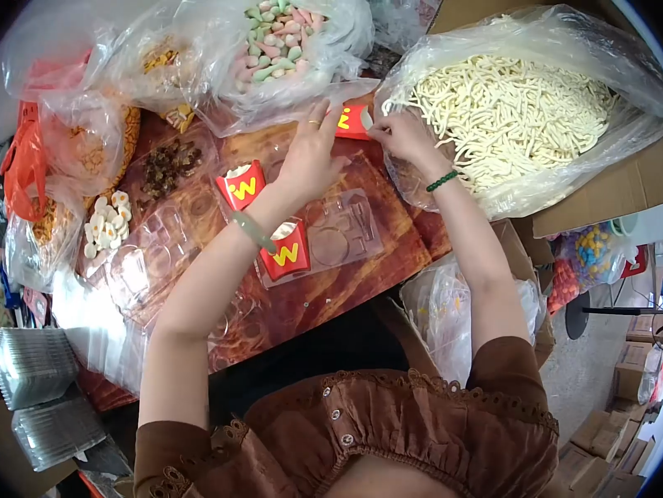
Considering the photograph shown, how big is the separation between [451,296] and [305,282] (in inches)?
18.87

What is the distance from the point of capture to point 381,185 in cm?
43.1

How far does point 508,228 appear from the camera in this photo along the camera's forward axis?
0.662m

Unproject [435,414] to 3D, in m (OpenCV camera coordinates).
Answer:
(0.094, 0.147, 0.178)

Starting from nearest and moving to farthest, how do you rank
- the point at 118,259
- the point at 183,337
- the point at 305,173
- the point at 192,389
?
the point at 192,389
the point at 183,337
the point at 305,173
the point at 118,259

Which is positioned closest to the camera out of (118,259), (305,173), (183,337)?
(183,337)

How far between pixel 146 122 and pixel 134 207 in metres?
0.203

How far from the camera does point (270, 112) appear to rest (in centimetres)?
38.4

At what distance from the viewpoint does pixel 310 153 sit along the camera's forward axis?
0.279 meters

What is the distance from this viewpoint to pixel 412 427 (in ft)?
0.615

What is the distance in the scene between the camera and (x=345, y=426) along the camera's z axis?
194mm

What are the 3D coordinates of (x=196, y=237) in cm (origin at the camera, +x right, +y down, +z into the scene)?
(-22.7, -2.0, 38.7)

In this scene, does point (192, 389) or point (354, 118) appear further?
point (354, 118)

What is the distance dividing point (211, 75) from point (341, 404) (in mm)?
483

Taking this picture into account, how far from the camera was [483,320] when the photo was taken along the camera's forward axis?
0.911 ft

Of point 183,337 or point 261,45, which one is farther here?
point 261,45

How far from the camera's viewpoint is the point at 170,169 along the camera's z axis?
38.8cm

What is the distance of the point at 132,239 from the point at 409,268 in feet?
1.674

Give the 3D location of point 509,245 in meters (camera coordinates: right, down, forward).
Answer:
(0.574, -0.016, 0.675)

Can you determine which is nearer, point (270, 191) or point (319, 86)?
point (270, 191)

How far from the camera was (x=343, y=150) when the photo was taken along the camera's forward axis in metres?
0.443

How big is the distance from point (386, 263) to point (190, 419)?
360 millimetres

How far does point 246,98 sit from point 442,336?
755mm
